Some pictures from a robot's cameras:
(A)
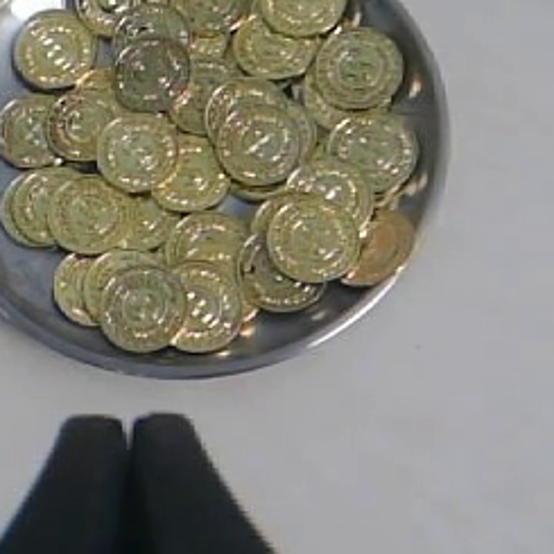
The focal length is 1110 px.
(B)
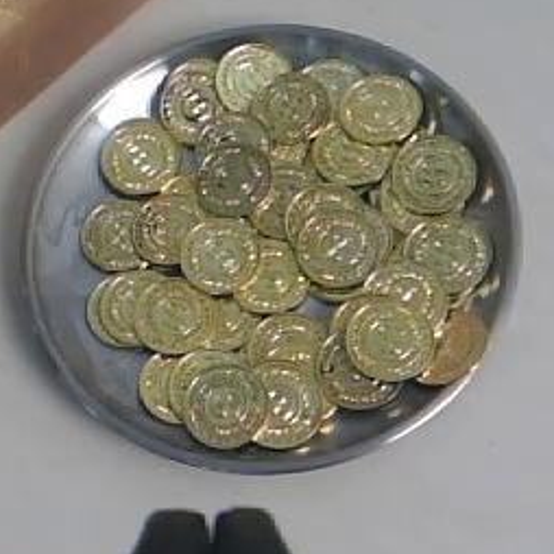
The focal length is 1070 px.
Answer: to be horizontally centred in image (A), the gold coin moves right.
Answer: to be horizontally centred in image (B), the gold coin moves left.
